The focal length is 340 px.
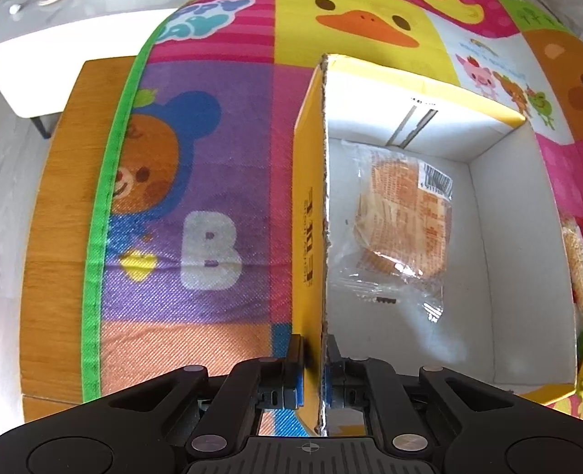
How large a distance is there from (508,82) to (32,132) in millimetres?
1057

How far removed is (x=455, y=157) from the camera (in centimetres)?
22.8

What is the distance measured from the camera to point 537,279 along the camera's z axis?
0.170m

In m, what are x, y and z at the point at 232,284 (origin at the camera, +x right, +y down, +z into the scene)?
(-0.035, 0.027, 0.194)

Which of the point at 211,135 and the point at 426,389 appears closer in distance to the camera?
the point at 426,389

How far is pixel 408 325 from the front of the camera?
18.2 centimetres

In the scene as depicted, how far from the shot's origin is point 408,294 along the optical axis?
183mm

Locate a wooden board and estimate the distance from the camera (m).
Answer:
[62, 234], 0.184 m

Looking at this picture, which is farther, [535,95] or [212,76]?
[535,95]

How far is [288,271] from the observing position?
20.3cm

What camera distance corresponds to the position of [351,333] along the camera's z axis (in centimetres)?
17.4

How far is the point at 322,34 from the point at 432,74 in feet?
0.371

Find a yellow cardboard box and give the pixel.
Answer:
(308, 216)

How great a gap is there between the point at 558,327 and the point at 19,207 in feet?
3.223

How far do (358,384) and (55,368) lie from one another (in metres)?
0.180

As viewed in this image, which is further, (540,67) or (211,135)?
(540,67)

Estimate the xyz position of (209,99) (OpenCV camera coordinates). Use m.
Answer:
(-0.059, -0.100, 0.228)

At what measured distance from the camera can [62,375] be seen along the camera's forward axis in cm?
15.8

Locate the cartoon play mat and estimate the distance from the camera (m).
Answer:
(198,188), 0.207 m

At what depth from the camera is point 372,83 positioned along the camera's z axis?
17.6 cm
